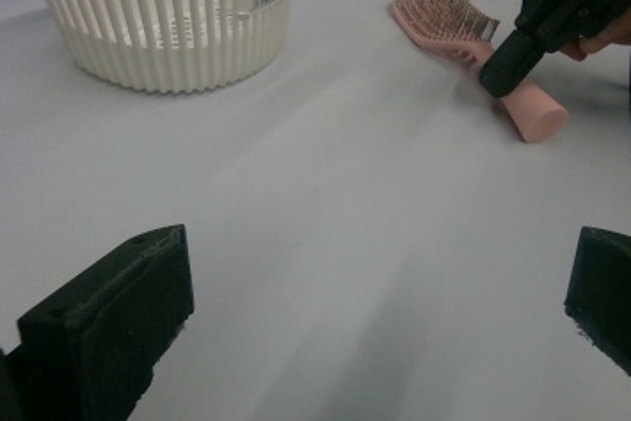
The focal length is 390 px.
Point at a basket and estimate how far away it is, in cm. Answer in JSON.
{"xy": [162, 47], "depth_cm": 20.7}
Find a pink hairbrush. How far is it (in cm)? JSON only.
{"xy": [445, 25], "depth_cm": 35.4}
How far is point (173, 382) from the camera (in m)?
0.136
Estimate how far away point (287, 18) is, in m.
0.268
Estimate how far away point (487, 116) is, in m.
0.288
